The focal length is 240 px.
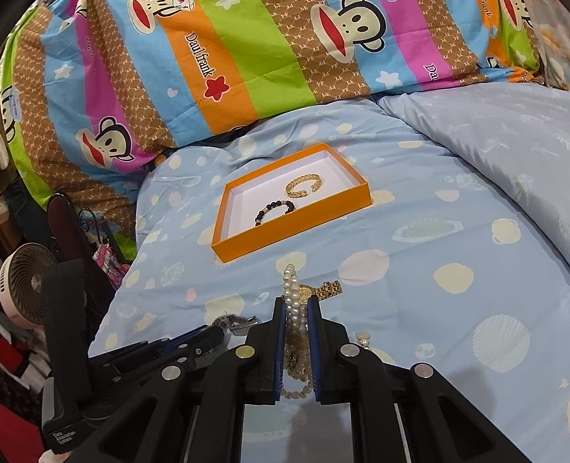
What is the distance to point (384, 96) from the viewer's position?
0.528 m

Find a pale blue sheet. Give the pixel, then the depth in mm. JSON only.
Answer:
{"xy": [470, 226], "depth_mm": 186}

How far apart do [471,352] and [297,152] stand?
417 millimetres

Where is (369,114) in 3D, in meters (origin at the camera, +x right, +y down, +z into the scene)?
(0.179, -0.257, 0.456)

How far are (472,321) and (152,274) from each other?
450mm

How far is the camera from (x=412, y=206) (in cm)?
24.4

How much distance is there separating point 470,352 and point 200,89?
70.5 cm

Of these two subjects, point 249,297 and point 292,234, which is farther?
point 292,234

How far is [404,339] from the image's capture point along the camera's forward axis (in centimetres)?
14.3

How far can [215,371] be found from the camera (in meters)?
0.066

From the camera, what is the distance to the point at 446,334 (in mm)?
129

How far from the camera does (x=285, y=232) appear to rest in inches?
11.37

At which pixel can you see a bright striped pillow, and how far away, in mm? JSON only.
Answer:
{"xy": [233, 71], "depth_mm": 513}

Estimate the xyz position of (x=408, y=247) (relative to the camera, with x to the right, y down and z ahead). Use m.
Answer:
(0.116, 0.014, 0.204)

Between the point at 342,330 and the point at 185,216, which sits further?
the point at 185,216

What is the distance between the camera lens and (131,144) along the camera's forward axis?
1.977 ft

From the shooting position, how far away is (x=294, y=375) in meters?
0.101

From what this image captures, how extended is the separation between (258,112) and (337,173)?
315 millimetres

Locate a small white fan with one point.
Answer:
(22, 286)
